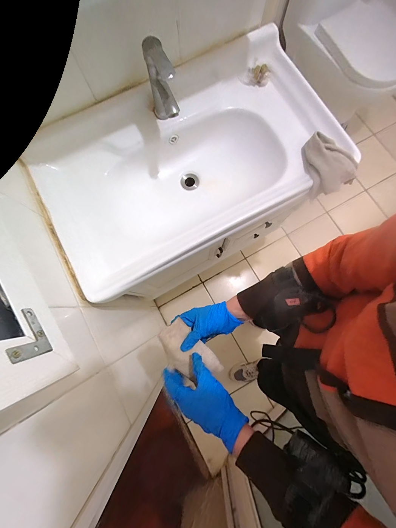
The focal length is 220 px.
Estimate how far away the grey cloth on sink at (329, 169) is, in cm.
59.9
